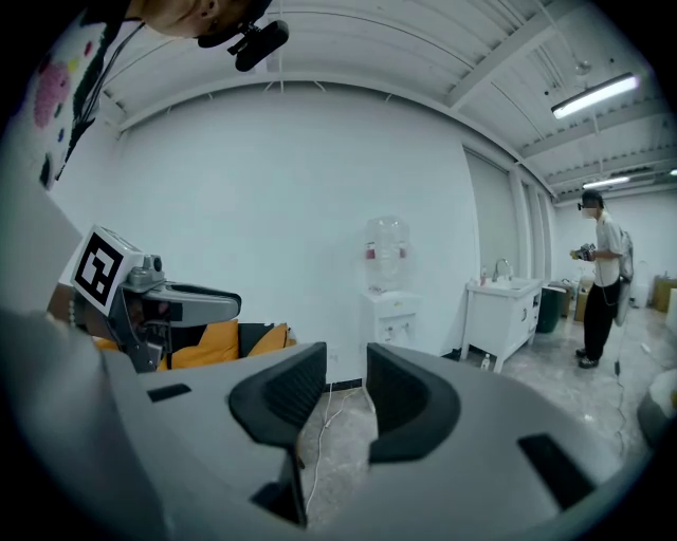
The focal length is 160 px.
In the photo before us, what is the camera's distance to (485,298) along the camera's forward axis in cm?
116.6

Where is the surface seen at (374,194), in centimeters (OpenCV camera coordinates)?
(24.5, -55.2, 114.3)

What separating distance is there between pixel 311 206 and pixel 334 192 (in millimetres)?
198

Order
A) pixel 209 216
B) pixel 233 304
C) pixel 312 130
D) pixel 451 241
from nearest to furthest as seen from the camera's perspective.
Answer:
1. pixel 233 304
2. pixel 209 216
3. pixel 312 130
4. pixel 451 241

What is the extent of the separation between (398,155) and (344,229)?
33.49 inches

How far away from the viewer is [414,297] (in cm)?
88.8

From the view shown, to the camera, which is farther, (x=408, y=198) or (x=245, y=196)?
(x=408, y=198)

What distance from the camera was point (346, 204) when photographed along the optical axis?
1102 mm

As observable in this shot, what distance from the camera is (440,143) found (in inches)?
50.61

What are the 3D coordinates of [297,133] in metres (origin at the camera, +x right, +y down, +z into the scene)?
(-0.356, -1.059, 1.022)

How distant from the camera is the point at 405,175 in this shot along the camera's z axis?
1.196 m

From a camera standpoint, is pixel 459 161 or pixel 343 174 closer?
pixel 343 174

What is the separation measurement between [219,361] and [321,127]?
1.835 m

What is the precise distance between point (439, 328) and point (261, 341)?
144.5cm

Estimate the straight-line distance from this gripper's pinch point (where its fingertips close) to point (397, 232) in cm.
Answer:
91.3

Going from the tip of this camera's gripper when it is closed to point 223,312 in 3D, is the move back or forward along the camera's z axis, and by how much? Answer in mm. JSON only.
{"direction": "forward", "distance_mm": 36}

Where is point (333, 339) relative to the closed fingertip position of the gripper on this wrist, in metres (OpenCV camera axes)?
(-0.059, 0.476, 0.998)

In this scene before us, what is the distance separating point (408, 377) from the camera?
2.56 inches

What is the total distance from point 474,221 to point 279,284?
6.348ft

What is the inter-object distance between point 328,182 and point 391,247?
65.9 cm

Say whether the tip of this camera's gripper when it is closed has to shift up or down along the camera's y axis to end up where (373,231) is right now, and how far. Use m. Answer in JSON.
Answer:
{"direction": "up", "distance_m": 0.266}

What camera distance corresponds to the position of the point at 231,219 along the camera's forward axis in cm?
95.3

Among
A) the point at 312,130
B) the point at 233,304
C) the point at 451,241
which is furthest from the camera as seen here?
the point at 451,241

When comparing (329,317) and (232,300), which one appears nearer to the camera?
(232,300)

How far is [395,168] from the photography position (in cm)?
117.6

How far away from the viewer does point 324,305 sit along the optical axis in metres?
1.085

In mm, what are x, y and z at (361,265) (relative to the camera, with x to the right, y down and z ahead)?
(132, -11, 1130)
